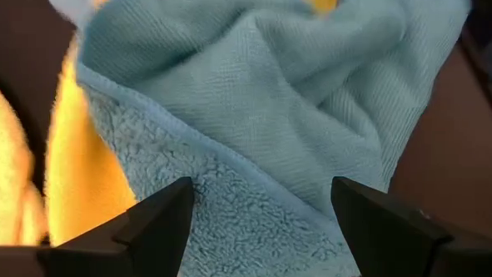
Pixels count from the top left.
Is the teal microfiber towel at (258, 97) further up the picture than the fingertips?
yes
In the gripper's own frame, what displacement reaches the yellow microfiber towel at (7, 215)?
5.2 inches to the left, 1.1 inches down, 0.9 inches forward
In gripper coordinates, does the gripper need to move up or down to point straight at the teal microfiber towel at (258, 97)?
up
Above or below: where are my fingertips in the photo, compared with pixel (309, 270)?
above
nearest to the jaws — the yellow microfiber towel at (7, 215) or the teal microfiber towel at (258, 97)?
the teal microfiber towel
